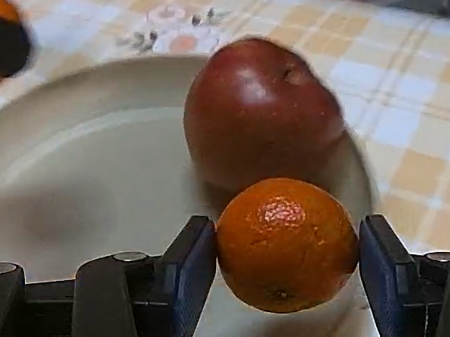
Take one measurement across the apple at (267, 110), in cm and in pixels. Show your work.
Physical size ≈ 6.1 cm
Opposite edges: (184, 125), (337, 99)
Apparent size = √((337 − 184)² + (125 − 99)²) = 155 px
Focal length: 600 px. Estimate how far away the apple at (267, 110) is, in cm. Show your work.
Depth = focal length × physical size / apparent size = 600 × 6.1 / 155 = 23.6 cm
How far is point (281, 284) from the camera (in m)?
0.132
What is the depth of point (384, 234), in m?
0.125
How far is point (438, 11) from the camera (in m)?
1.041
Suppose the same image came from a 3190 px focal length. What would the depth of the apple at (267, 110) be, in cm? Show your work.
Depth = focal length × physical size / apparent size = 3190 × 6.1 / 155 = 125.5 cm
